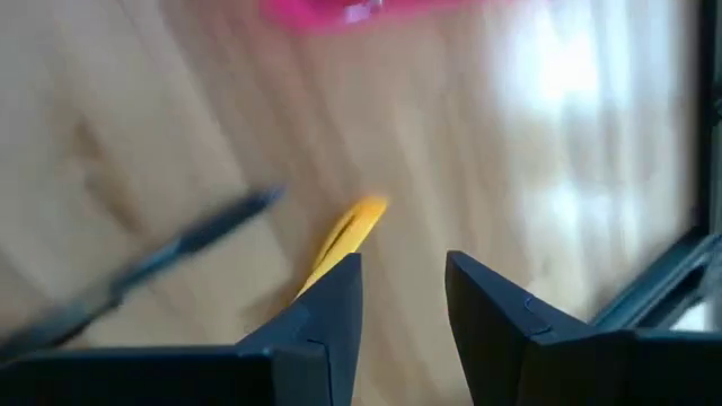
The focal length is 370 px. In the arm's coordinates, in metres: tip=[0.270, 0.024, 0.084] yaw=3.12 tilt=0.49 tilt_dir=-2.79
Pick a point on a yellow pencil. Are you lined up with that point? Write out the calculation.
Yellow pencil: at (343, 236)
Spot straight below the gripper: (310, 211)
Error right in the image ≈ 0.015 m
Error up in the image ≈ -0.014 m
Image right, in the arm's axes = (cos(yaw), sin(yaw)) = (cos(3.12), sin(3.12)) = (-1.000, 0.022)
Image up, in the arm's axes = (-sin(yaw), cos(yaw)) = (-0.022, -1.000)
Move = error right * image right + error up * image up = 0.015 * (-1.000, 0.022) + (-0.014) * (-0.022, -1.000) = (-0.015, 0.014) m
Goal = tip + move = (0.270, 0.024) + (-0.015, 0.014) = (0.255, 0.038) m
Length of the move = sqrt((-0.015)^2 + 0.014^2) = 0.021 m
Lined up (within 0.02 m)? 0.021 >= 0.02, so no
